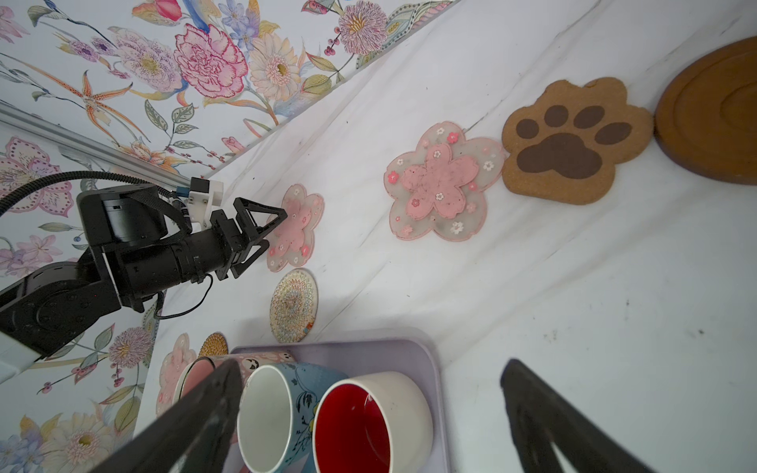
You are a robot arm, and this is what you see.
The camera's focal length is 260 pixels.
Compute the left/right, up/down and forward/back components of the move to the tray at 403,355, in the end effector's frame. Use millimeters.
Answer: Shift 40 mm to the right, 160 mm down and 133 mm forward.
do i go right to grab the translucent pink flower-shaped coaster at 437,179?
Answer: Yes
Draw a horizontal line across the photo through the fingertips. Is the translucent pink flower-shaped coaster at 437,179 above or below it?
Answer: The translucent pink flower-shaped coaster at 437,179 appears above the fingertips in the photo.
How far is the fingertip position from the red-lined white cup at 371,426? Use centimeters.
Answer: 23.6 cm from the fingertips.
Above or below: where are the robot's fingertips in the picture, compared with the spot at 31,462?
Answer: In the picture, the robot's fingertips are above the spot at 31,462.
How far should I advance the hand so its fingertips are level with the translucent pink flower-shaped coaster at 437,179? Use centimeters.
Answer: Approximately 25.6 cm.
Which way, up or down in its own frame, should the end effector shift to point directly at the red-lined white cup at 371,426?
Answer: It's down in the gripper's frame.
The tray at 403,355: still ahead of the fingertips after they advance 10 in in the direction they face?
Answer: No
